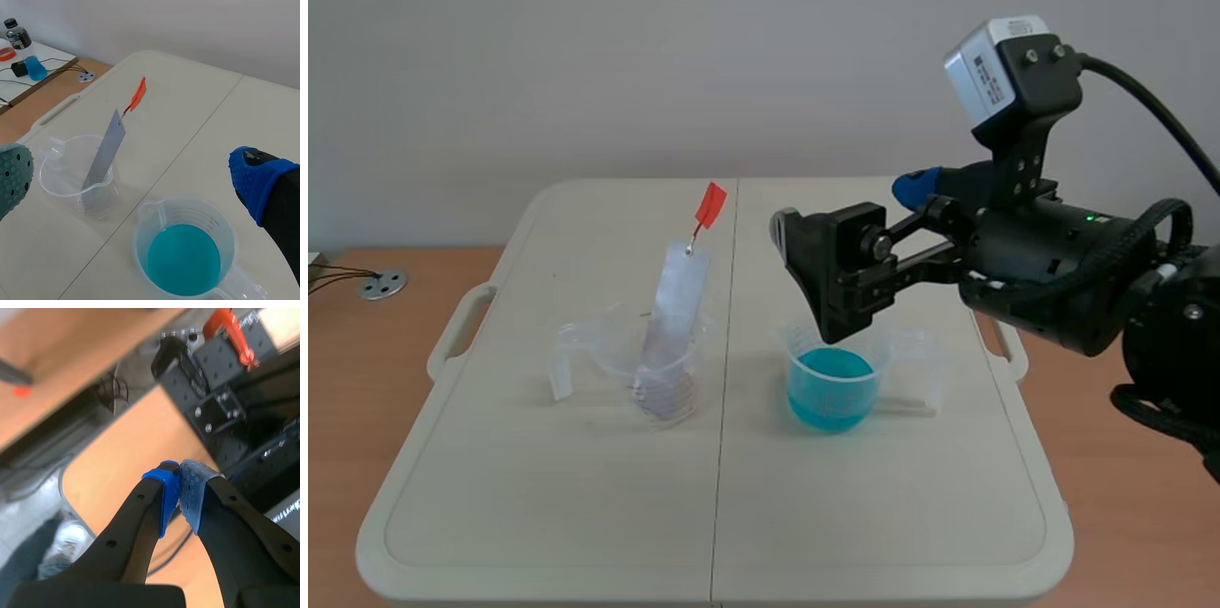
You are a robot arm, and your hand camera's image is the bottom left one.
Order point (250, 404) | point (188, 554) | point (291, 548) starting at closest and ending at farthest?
point (291, 548) < point (250, 404) < point (188, 554)

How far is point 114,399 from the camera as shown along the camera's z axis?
0.949 metres

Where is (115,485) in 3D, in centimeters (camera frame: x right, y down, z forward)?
(-5.7, 4.6, 40.9)

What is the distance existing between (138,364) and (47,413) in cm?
70.7

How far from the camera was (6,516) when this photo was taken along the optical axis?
3.530 ft

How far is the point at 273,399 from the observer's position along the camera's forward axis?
0.892 feet

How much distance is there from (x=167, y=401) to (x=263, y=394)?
156 mm

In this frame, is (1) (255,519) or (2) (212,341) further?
(2) (212,341)

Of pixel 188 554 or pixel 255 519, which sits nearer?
pixel 255 519

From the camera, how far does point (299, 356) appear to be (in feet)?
0.699

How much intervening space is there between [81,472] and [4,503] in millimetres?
861

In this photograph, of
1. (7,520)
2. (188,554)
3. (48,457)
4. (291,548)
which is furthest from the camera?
(7,520)

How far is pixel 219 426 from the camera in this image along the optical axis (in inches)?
15.41

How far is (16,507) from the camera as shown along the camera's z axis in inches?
42.36

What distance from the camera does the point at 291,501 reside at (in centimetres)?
35.1

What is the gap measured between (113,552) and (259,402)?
29.5 centimetres

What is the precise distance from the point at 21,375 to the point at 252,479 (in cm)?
40.3

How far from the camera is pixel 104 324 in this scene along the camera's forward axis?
393 mm

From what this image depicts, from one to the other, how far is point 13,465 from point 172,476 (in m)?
0.549

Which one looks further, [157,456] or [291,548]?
[157,456]

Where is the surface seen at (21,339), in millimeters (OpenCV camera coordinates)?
(-200, -185, 388)

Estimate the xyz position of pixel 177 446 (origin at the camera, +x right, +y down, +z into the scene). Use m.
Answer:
(0.045, -0.019, 0.408)

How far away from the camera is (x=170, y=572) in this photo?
0.433 metres
